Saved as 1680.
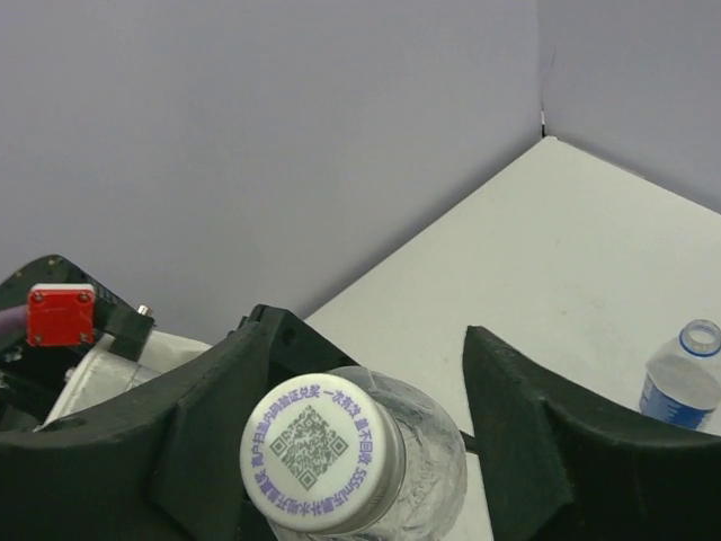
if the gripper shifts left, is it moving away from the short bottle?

yes

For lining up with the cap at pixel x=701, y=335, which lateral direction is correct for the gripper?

right

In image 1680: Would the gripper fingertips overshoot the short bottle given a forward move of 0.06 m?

no

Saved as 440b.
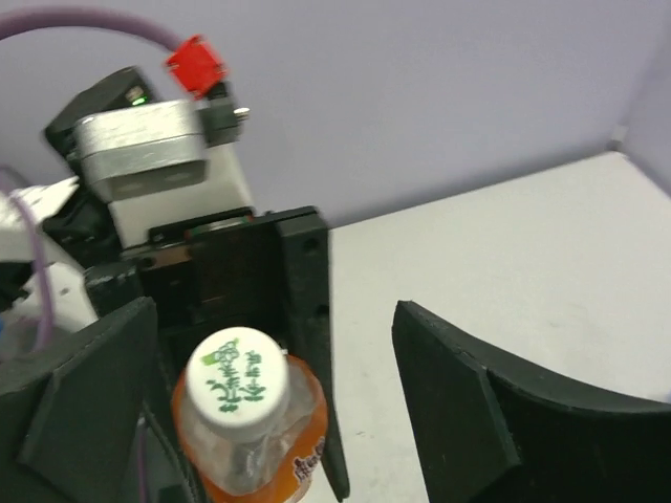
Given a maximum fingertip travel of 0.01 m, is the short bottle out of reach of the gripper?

yes

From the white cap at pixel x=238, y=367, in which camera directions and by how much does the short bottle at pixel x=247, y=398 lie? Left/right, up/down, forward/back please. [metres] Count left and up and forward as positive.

-0.003, -0.008, -0.005

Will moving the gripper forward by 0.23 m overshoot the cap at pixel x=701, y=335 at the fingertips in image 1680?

yes

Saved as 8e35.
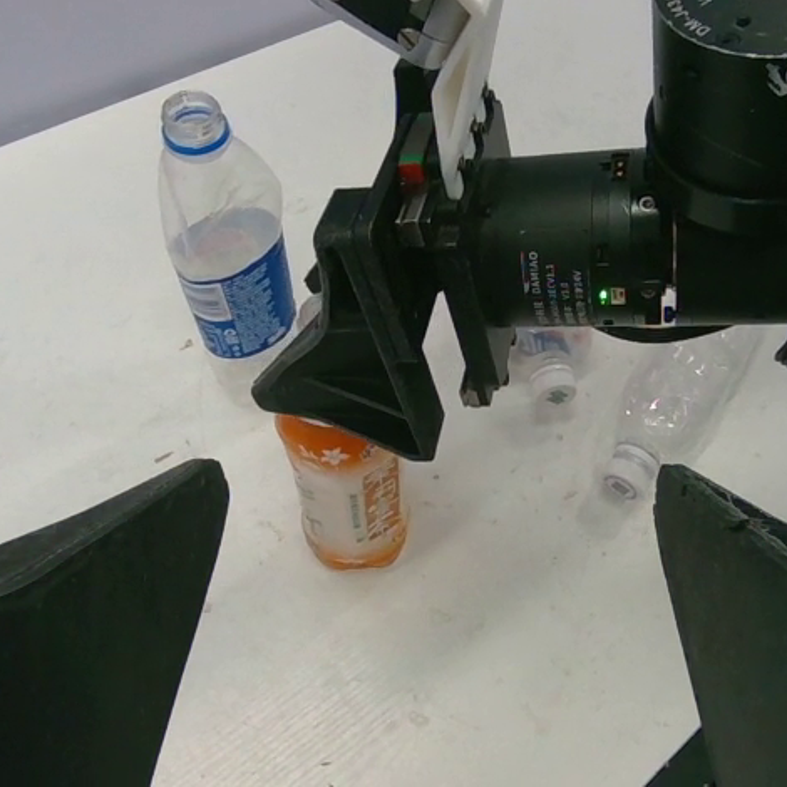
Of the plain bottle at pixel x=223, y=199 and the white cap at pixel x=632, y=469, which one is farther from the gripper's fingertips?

white cap

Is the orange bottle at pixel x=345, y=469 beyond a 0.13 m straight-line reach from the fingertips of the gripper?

yes

